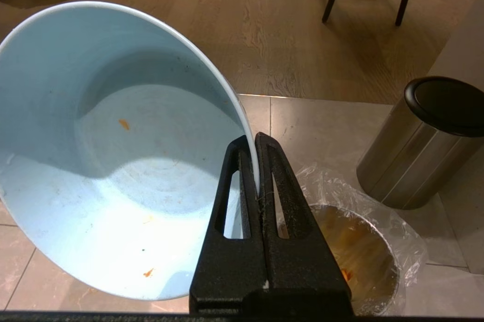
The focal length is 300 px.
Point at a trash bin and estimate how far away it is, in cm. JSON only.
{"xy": [445, 117], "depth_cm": 65.2}
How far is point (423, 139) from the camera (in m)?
0.680
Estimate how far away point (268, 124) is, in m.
1.075
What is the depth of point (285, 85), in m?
1.231
